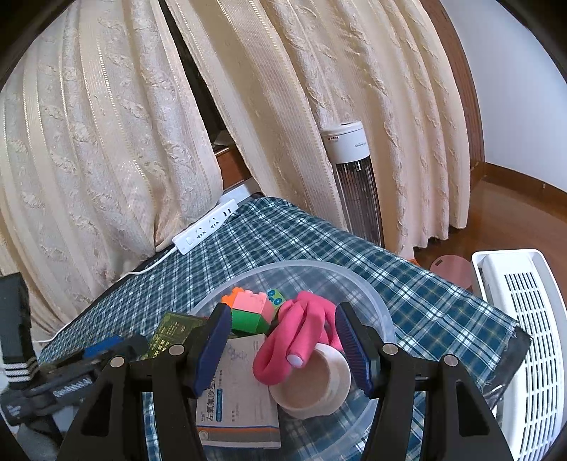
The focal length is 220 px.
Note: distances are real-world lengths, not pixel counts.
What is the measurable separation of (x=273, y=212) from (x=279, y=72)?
1.093 feet

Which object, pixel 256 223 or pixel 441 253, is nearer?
pixel 256 223

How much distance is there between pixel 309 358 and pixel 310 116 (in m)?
0.486

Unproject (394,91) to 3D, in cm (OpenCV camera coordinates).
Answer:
(42.2, -60.9, 60.0)

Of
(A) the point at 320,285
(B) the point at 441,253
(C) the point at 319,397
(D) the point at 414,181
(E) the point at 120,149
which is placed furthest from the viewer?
(B) the point at 441,253

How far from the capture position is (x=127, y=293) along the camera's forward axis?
45.1 cm

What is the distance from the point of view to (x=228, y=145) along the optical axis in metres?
0.559

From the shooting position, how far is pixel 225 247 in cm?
42.6

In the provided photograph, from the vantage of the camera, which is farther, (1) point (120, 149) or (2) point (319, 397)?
(1) point (120, 149)

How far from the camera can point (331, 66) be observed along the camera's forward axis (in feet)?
1.768

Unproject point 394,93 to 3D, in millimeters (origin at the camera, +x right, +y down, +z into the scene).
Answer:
(421, -602, 603)

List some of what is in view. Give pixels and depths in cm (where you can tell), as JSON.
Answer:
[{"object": "white medicine box", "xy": [237, 396], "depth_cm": 13.7}, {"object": "toy bricks", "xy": [251, 308], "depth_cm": 20.1}, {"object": "pink curlers", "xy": [293, 336], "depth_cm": 15.0}, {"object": "white slatted appliance", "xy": [543, 338]}, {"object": "tape roll", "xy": [312, 386], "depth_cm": 12.8}, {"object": "tower fan", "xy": [354, 177], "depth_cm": 57.3}]

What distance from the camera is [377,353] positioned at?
7.2 centimetres

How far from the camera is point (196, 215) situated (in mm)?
481

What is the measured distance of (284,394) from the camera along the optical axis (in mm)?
132

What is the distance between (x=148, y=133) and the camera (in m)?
0.429

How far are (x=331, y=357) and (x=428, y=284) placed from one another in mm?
127

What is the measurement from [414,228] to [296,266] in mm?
1012
